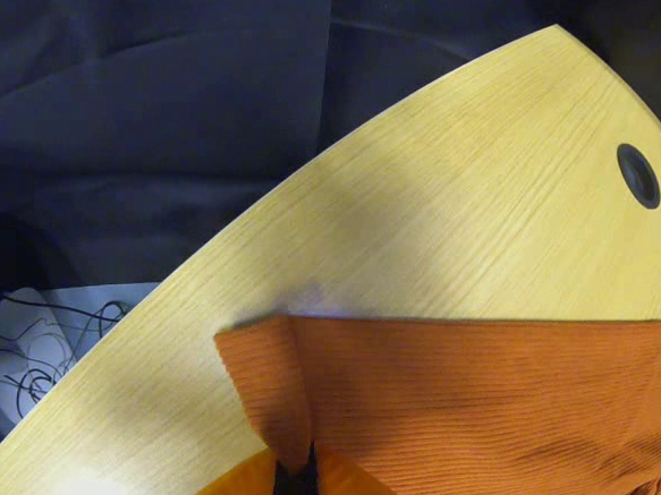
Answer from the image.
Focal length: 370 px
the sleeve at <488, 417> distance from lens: 5.2 inches
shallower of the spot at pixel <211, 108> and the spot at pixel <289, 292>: the spot at pixel <289, 292>
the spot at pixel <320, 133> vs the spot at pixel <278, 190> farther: the spot at pixel <320, 133>
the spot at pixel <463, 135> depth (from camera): 6.6 inches
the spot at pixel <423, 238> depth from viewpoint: 5.9 inches
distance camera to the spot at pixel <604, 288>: 6.4 inches
